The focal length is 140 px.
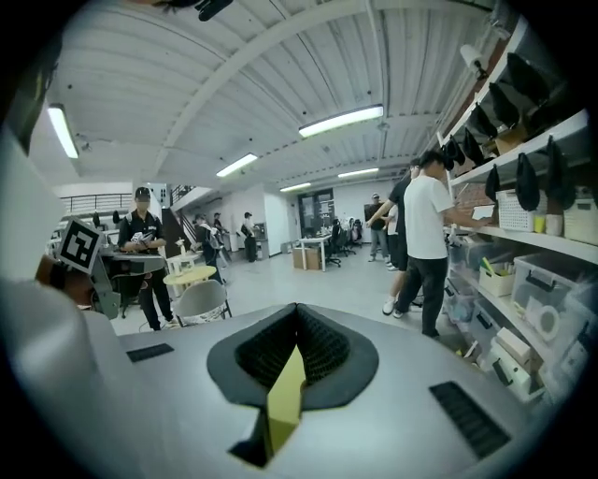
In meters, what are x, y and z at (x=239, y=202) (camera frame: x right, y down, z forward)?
(-2.358, -1.318, 5.304)

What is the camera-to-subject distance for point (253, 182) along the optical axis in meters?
4.904

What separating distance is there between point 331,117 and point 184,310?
2.588m

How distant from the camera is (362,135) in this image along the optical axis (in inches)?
95.57

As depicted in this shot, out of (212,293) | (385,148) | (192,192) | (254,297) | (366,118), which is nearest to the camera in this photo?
(212,293)

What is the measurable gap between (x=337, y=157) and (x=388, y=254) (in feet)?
9.565

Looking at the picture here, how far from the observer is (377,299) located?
172.6 centimetres

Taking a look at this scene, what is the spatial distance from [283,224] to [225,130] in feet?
13.666

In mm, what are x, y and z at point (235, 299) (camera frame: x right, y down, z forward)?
(-1043, 1067, 2110)

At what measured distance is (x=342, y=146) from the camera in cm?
294.5

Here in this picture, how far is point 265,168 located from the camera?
153.26 inches

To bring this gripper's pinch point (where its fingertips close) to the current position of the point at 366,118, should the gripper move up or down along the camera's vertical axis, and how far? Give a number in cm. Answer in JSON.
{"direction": "up", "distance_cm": 163.1}

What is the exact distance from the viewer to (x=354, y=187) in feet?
17.012

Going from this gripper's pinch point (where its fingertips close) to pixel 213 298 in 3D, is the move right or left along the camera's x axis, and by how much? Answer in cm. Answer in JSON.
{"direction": "left", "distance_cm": 67.2}

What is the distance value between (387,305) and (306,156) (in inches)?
142.38

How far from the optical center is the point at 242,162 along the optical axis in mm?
2475

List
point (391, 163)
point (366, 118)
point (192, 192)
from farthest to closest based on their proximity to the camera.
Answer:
point (192, 192)
point (391, 163)
point (366, 118)

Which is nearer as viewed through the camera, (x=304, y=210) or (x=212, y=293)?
(x=212, y=293)

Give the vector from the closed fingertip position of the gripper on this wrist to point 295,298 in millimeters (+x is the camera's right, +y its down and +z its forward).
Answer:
(-41, 923, 1956)

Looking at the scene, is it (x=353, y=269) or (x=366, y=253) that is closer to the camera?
(x=353, y=269)

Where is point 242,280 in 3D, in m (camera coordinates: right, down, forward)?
(-1.274, 1.009, 2.987)

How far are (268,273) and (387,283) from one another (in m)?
2.566

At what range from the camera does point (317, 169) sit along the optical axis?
14.438ft

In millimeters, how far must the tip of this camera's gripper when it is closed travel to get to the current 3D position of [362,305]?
1984

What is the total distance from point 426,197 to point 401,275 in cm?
96.0

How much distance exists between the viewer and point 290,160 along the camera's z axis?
3550mm

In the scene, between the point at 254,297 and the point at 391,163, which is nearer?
the point at 254,297
